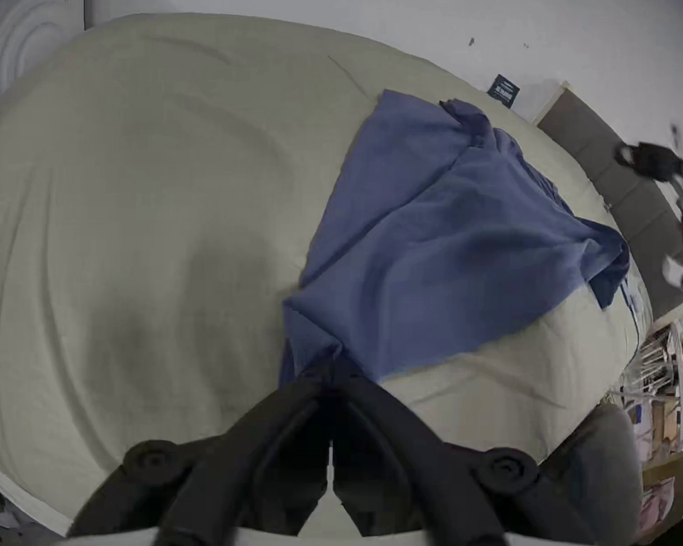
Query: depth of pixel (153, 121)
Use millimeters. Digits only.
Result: 163
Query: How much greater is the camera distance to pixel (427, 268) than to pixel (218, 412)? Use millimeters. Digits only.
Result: 88
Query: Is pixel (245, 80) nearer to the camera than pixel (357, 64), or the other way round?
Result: pixel (245, 80)
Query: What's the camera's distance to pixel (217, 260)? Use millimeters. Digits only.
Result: 136
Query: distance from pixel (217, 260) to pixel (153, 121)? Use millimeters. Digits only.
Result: 165
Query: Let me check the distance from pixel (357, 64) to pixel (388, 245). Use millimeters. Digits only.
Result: 442
